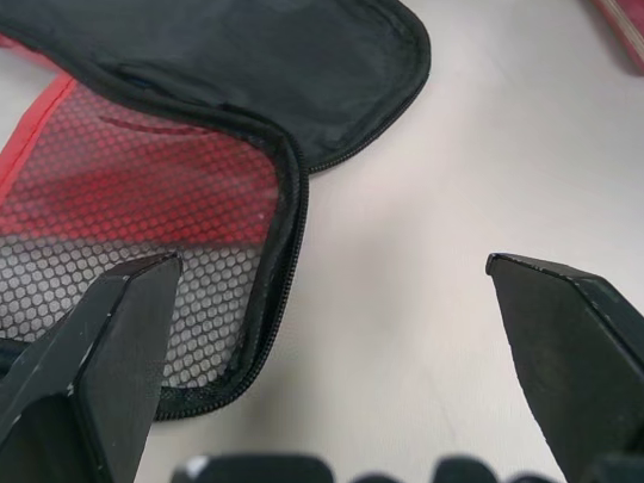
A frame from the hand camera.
**Question:** From the camera, how far is pixel (452, 148)?
**Answer:** 19.3 cm.

**Question:** In this picture, how far from the camera is pixel (209, 63)?
**Answer:** 19.4 cm.

**Question:** Taking depth into account, what's the distance between pixel (452, 148) and pixel (99, 466)?
**Answer:** 16.9 cm.

**Question:** Compute the depth of pixel (123, 98) in camera coordinates.
**Answer:** 17.1 cm.

